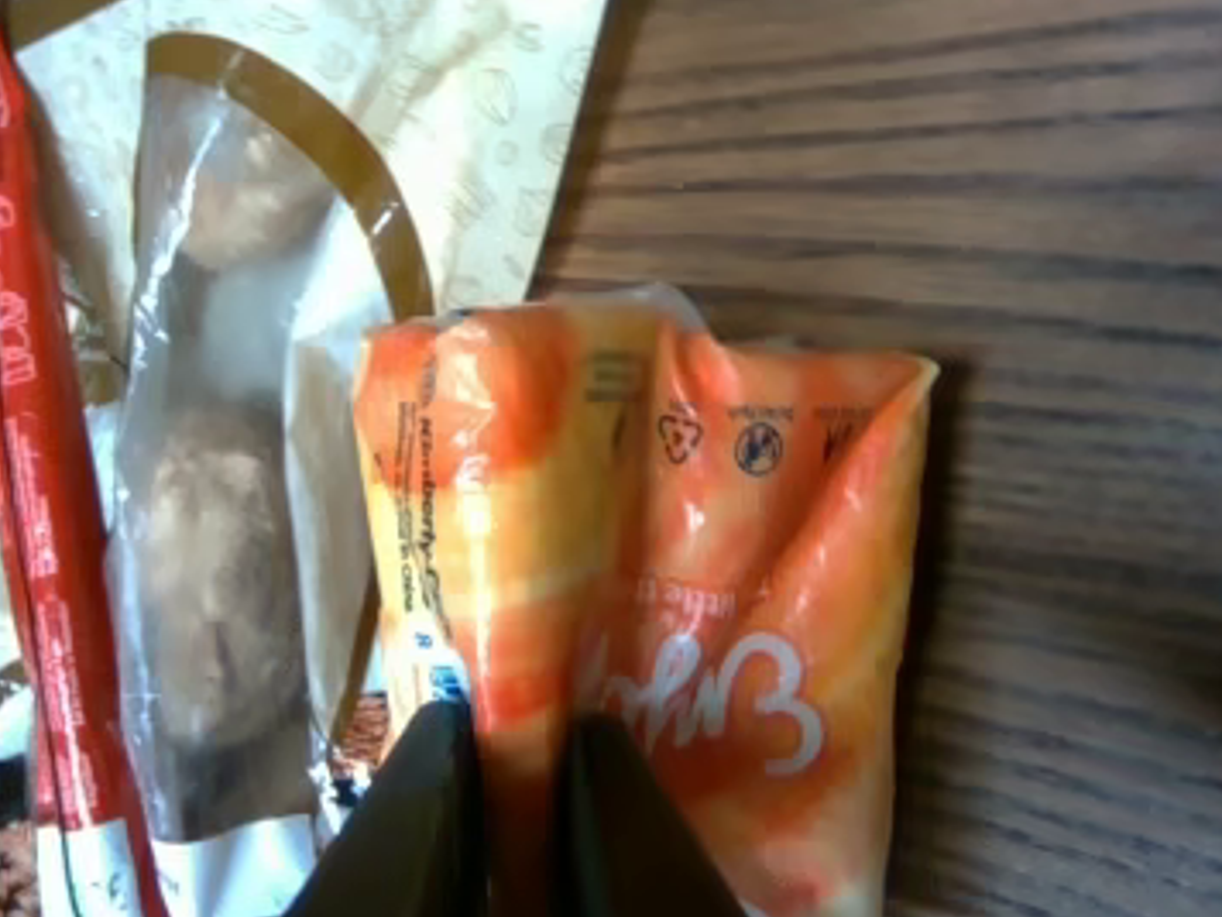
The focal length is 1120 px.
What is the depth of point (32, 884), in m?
0.20
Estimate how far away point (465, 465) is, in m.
0.09
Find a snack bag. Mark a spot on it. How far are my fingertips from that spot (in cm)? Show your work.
Where the fingertips would meet: at (534, 765), depth ≈ 9.5 cm
Snack bag: at (640, 482), depth ≈ 9.6 cm
Ahead = object depth - fingertip depth = 9.6 - 9.5 = 0.1 cm
Right of the fingertips ≈ 0.9 cm
Down from the fingertips ≈ -2.4 cm
Distance = √(ahead² + right² + down²) = √(0.1² + 0.9² + (-2.4)²) = 2.6 cm
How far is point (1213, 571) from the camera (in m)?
0.10
